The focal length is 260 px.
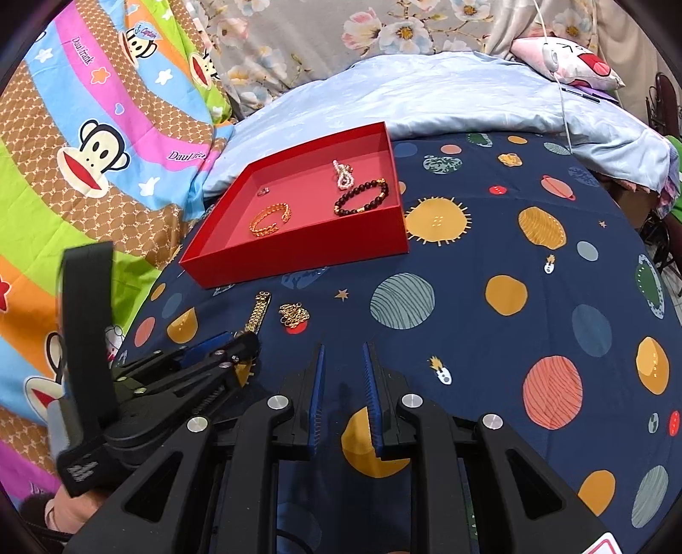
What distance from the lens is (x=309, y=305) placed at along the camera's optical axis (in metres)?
0.226

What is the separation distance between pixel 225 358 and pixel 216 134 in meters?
0.795

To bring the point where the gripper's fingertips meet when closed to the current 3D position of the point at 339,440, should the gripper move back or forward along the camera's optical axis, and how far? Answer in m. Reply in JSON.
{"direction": "forward", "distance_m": 0.019}

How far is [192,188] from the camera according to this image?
47.2 centimetres

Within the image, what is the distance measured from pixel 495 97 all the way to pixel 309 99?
0.654 meters

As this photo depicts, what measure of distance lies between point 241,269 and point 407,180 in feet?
0.717

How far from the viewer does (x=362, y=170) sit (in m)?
0.351

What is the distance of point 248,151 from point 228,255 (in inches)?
15.55

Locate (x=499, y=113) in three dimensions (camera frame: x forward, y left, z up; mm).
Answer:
(312, -263, 290)

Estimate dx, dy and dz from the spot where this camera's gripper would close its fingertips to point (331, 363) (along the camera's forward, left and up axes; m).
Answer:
(0.057, 0.009, -0.019)

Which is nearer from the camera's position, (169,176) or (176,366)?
(176,366)

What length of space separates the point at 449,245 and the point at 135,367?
0.887 ft

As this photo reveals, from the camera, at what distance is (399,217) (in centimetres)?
19.5

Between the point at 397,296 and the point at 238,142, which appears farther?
the point at 238,142

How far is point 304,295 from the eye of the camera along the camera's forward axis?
9.21 inches

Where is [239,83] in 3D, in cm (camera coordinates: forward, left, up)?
(87.7, 47.5, 93.3)

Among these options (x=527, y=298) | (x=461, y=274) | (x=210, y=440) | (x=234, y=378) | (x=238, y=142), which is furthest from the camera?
(x=238, y=142)

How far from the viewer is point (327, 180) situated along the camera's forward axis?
14.32 inches

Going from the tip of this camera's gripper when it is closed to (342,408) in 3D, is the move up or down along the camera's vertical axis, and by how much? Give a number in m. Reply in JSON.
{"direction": "down", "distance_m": 0.044}

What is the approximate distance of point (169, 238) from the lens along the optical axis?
428 mm

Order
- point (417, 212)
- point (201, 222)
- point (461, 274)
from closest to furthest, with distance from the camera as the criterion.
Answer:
1. point (461, 274)
2. point (417, 212)
3. point (201, 222)

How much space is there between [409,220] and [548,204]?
0.160 m

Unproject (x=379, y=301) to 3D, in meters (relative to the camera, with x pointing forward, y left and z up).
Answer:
(0.206, -0.029, -0.011)

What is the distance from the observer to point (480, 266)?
0.193 meters

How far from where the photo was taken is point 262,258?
242 mm

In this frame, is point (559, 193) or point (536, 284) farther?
point (559, 193)

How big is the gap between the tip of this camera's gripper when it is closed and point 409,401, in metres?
0.060
